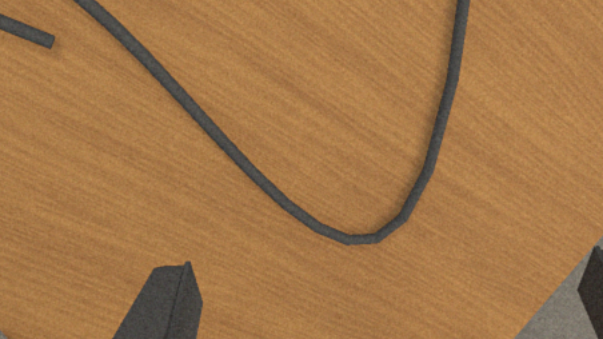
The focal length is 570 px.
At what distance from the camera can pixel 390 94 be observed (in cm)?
26.8

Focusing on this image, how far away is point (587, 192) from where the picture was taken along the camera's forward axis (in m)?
0.318

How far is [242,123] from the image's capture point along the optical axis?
10.12 inches

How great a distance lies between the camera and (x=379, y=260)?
30.3cm

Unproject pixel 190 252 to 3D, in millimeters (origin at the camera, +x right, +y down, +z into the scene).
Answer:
(-54, 41, 276)

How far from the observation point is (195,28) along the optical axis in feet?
0.779

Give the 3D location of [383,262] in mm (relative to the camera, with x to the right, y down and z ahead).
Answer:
(44, 50, 304)

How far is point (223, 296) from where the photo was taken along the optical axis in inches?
11.40

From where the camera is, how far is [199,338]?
0.296 meters

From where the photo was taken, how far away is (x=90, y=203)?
0.255 m

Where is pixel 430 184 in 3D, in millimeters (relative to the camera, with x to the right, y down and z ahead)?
(67, 8, 292)

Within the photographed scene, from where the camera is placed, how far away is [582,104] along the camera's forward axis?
29.4 cm
